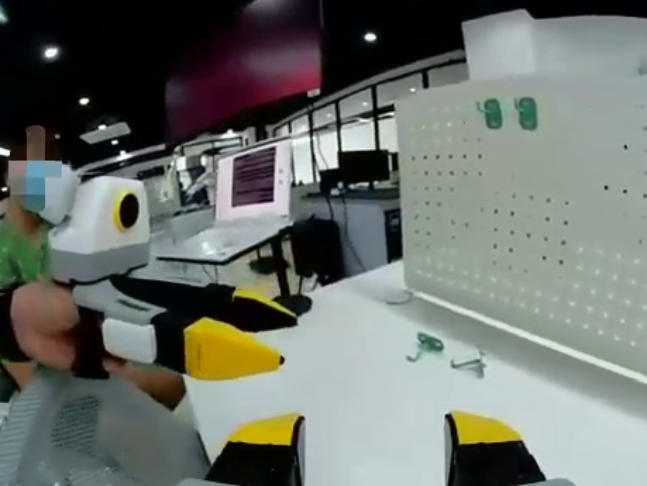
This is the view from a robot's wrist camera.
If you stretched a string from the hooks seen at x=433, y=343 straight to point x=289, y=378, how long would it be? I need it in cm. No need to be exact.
Just about 20 centimetres.
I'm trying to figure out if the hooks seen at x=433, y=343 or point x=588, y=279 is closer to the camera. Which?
Point x=588, y=279 is closest.
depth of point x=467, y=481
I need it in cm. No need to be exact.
Estimated at 5 centimetres.
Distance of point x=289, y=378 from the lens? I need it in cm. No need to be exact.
Maybe 36 centimetres.
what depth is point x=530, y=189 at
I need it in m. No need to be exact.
Depth: 0.31 metres.
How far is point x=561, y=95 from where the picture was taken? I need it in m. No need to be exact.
That's 0.24 metres.
